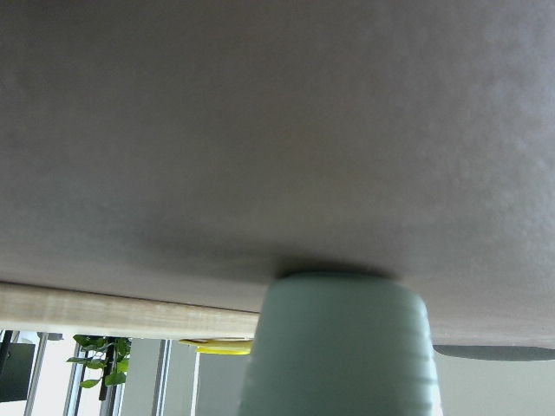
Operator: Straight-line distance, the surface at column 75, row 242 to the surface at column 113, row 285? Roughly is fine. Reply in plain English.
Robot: A straight line from the surface at column 75, row 242 to the surface at column 113, row 285 would be 3 in long.
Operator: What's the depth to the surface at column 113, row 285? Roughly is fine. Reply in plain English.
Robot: The distance between the lens and the surface at column 113, row 285 is 7 in.
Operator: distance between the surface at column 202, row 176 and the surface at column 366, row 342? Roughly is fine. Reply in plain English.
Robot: Straight-line distance, the surface at column 202, row 176 to the surface at column 366, row 342: 4 in.
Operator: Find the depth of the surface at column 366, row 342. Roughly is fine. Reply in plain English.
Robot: The photo places the surface at column 366, row 342 at a depth of 5 in.
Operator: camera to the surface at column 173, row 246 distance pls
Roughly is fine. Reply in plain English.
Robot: The distance between the lens and the surface at column 173, row 246 is 4 in.
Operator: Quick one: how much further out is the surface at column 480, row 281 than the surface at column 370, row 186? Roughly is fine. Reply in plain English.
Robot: Along the optical axis, the surface at column 480, row 281 is offset behind the surface at column 370, row 186 by 3 in.
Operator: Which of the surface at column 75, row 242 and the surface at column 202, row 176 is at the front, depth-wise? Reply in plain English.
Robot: Between the surface at column 75, row 242 and the surface at column 202, row 176, the one closer to the camera is the surface at column 202, row 176.
